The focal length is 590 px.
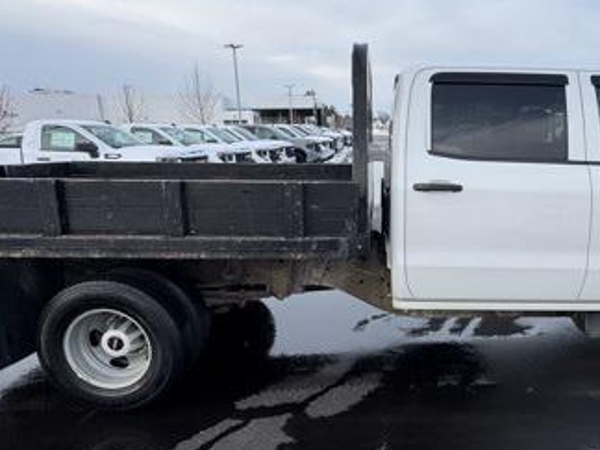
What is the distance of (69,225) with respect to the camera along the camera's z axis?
385cm

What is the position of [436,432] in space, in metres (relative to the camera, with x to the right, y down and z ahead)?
(0.87, 1.32, 3.57)

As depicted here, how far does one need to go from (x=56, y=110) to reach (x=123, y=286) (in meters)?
60.8

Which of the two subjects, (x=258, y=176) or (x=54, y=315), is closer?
(x=54, y=315)

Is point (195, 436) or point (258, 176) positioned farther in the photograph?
point (258, 176)

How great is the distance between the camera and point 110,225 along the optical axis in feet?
12.5

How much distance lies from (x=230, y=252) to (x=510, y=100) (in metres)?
2.03

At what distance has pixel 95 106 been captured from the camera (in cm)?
6258

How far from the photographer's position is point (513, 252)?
3.59m

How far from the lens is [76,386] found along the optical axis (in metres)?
4.21

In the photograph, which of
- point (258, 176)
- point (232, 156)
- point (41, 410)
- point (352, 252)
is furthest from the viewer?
point (232, 156)

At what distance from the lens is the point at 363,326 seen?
550 centimetres

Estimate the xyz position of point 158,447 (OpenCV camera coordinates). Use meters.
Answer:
(-0.84, 1.37, 3.71)

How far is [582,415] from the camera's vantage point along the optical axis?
3604mm

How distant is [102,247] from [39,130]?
449 inches

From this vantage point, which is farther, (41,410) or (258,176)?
(258,176)

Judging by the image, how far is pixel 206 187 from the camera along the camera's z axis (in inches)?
146

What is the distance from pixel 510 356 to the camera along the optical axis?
15.0 ft

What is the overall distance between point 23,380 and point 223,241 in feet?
7.43

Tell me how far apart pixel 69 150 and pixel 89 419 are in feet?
35.7

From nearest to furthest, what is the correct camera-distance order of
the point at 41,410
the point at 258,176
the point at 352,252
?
the point at 352,252, the point at 41,410, the point at 258,176

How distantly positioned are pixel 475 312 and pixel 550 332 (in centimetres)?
167

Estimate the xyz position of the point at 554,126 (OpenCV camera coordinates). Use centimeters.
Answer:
(164, -63, 359)
